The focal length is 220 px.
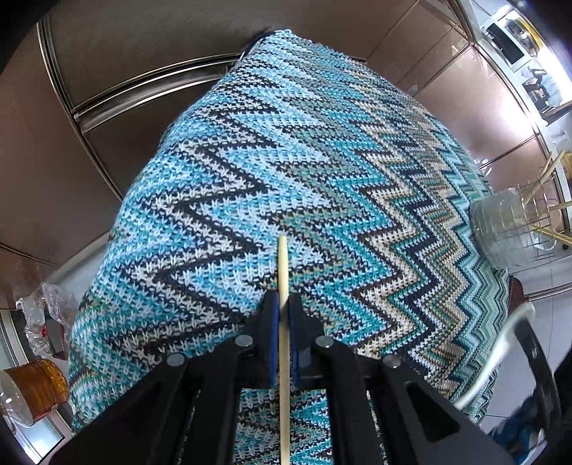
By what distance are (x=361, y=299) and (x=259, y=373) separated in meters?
0.09

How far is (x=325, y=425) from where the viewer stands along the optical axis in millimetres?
107

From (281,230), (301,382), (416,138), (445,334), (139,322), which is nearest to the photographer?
(301,382)

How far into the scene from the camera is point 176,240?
110mm

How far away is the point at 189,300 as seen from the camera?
0.10 metres

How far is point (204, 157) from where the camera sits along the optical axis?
0.412 ft

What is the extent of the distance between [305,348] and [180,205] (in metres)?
0.10

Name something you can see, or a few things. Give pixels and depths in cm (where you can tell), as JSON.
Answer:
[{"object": "thin wooden chopstick", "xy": [283, 265], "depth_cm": 12.4}, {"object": "amber jar", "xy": [36, 390]}, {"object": "holder", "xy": [508, 229]}, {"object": "zigzag cloth", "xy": [286, 161], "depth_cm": 14.6}]

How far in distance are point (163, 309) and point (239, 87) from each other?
17.9cm

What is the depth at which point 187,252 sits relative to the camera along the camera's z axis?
0.363 ft

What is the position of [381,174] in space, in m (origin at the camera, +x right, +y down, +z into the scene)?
(0.088, -0.059, 0.176)

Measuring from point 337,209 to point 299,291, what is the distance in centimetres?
6.4

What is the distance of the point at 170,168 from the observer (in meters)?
0.12

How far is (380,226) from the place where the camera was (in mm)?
160

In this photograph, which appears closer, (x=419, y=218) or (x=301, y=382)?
(x=301, y=382)

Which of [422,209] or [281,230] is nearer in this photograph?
[281,230]

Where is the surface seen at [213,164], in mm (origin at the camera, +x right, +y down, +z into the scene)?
(-43, -48, 127)

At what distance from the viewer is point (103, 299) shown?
0.284 feet
